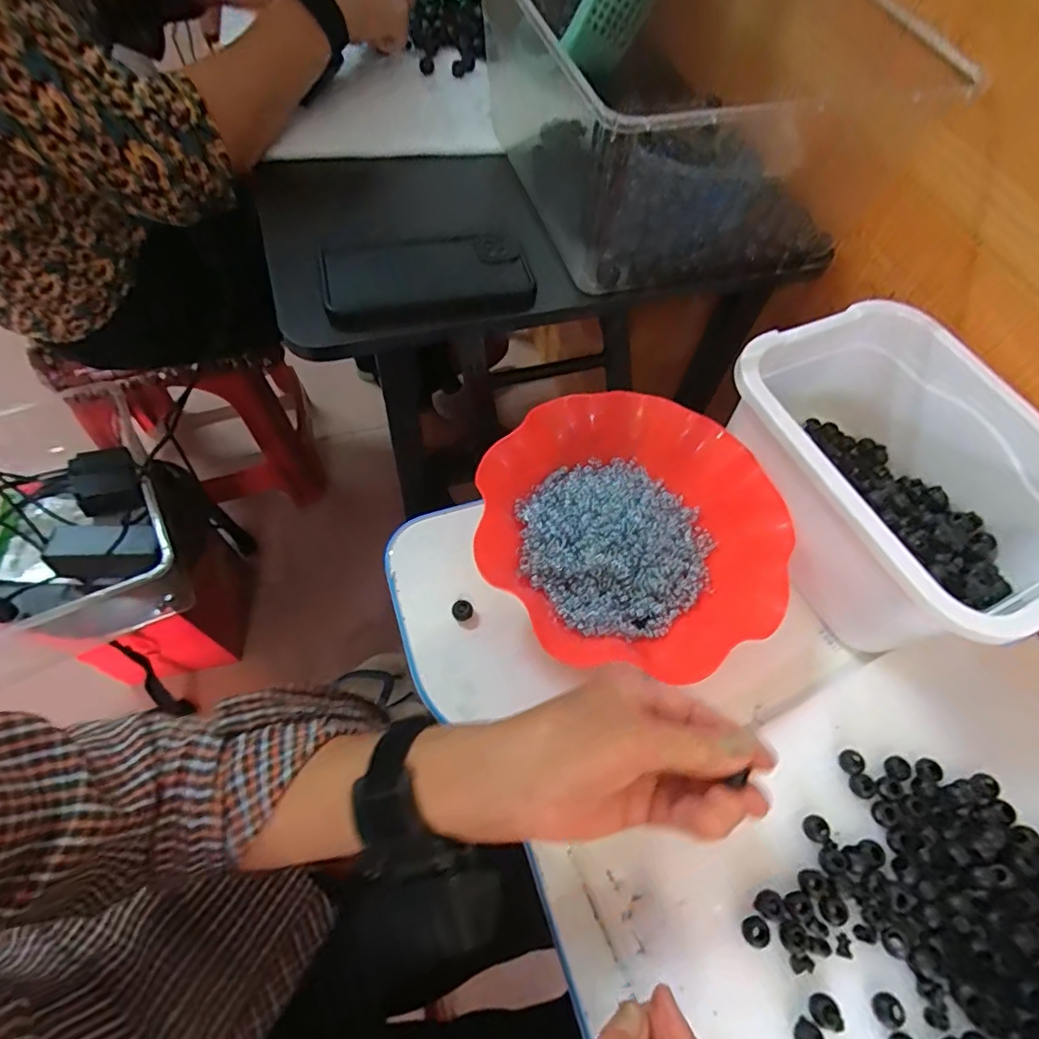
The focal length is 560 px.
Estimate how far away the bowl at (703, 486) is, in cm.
43.0
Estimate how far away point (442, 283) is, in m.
0.44
